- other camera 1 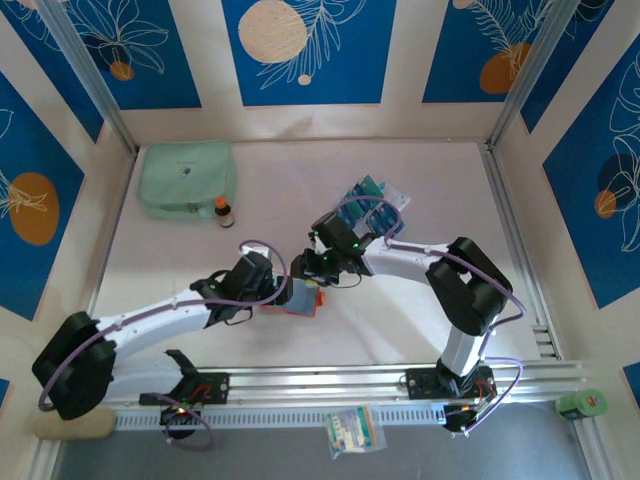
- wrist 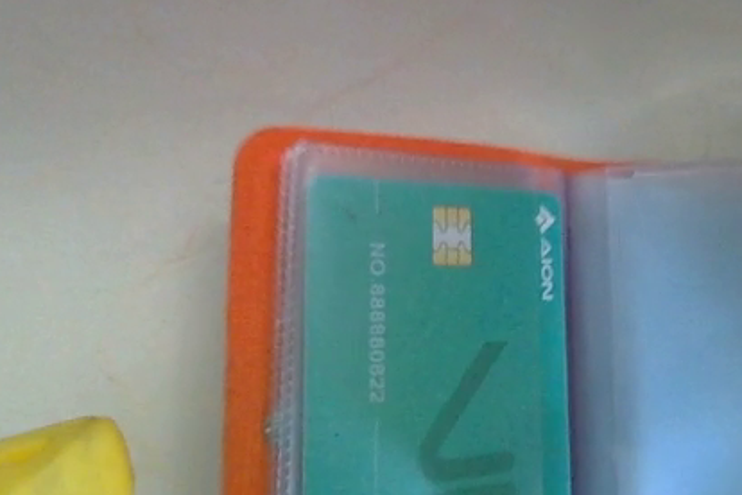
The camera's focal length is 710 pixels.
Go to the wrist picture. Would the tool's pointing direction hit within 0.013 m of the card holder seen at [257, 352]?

No.

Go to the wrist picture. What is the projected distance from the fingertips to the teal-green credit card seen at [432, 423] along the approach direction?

That'd be 0.024 m.

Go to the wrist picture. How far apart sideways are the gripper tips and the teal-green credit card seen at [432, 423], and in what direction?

Should be 0.002 m left.

